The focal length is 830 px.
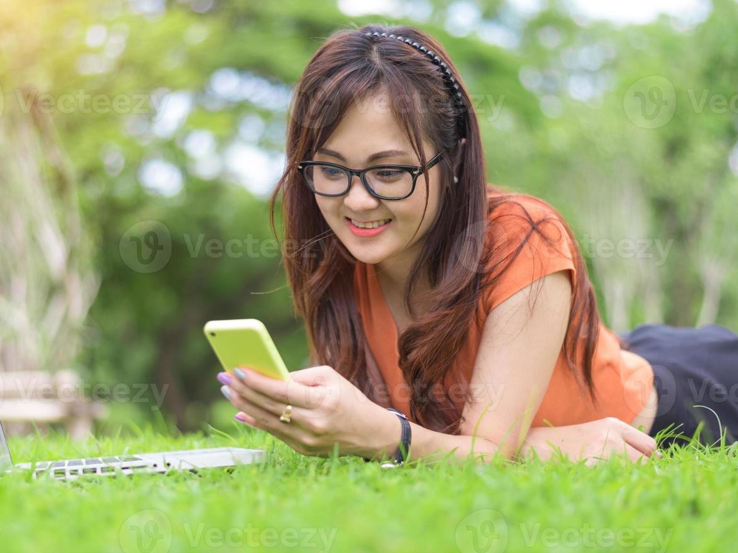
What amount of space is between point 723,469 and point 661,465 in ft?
0.55

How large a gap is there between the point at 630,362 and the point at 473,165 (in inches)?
44.2

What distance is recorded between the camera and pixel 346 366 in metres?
2.98

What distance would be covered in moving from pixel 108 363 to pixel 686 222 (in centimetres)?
1547

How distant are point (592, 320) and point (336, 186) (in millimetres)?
1015

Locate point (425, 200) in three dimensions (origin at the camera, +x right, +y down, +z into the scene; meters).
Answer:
(0.18, -0.24, 2.58)

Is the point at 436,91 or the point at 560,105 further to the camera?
the point at 560,105

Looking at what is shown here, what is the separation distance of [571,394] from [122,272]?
15718 mm

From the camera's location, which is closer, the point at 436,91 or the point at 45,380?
the point at 436,91

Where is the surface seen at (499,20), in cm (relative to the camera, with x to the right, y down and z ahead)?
(340, -666, 2151)

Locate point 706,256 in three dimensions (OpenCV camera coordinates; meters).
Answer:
(8.92, -0.54, 22.02)

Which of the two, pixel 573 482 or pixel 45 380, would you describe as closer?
pixel 573 482

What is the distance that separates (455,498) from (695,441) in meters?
1.26

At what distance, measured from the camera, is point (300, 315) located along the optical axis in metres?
3.21

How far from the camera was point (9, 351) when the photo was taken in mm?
9800

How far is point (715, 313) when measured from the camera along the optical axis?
22971 millimetres

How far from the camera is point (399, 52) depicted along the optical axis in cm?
263

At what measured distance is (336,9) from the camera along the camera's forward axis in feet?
56.3

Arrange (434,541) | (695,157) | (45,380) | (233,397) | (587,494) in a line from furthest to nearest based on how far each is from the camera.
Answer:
(695,157) > (45,380) > (233,397) > (587,494) > (434,541)

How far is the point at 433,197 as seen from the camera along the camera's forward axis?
261cm

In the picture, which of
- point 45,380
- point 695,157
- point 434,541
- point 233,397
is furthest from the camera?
point 695,157

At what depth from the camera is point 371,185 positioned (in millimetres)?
2491

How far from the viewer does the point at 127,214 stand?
15.9 meters
